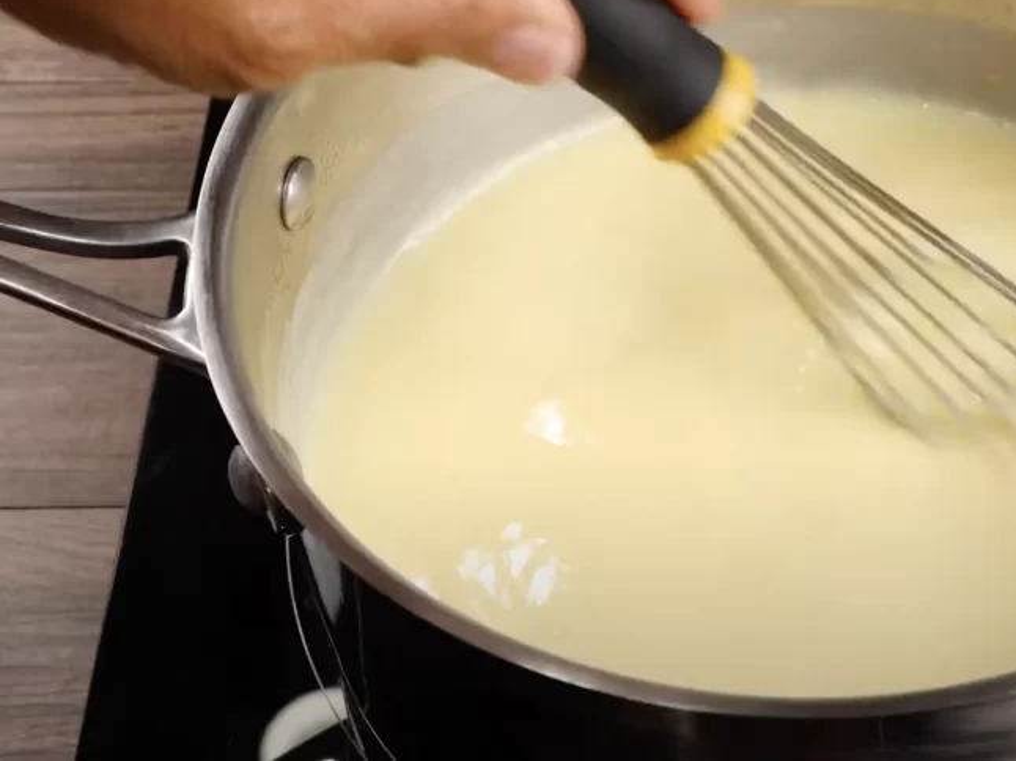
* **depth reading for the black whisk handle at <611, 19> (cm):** 42.3
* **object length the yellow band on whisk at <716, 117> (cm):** 2.4
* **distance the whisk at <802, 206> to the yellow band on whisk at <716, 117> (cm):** 12.1
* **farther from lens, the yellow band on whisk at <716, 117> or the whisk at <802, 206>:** whisk
